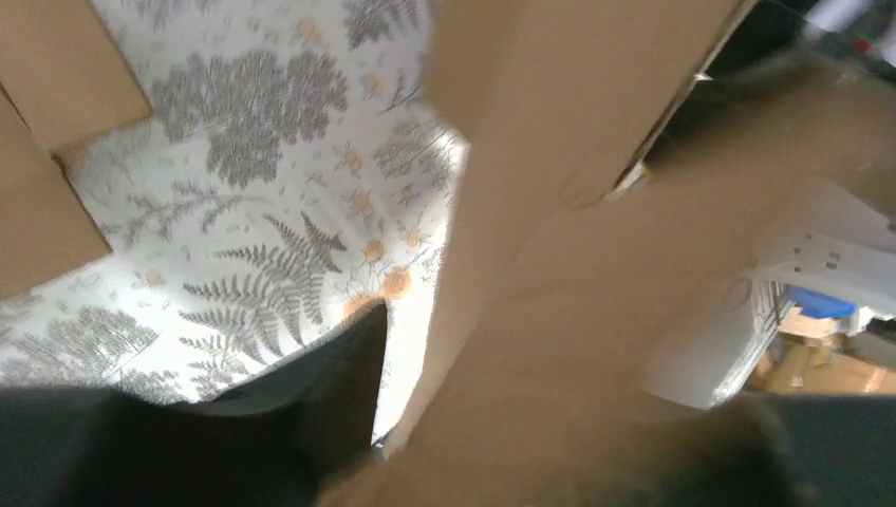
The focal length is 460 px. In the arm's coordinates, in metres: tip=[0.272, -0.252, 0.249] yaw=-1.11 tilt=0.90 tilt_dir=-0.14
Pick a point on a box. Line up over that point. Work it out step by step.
Box: pixel (73, 95)
Spot straight below the gripper: (266, 239)
Offset right in the picture ≈ -0.100 m
Offset up in the picture ≈ 0.090 m
Picture right, in the arm's axes = (cos(yaw), sin(yaw)) = (cos(-1.11), sin(-1.11)) = (0.445, -0.896)
Picture up, in the arm's axes = (-sin(yaw), cos(yaw)) = (0.896, 0.445)
Move = offset right · picture right + offset up · picture up = -0.100 · (0.445, -0.896) + 0.090 · (0.896, 0.445) = (0.036, 0.130) m
New position = tip + move = (0.272, -0.252) + (0.036, 0.130) = (0.308, -0.122) m
Length of the move = √(0.036² + 0.130²) = 0.135 m
Already lined up (within 0.02 m)? 0.135 ≥ 0.02, so no
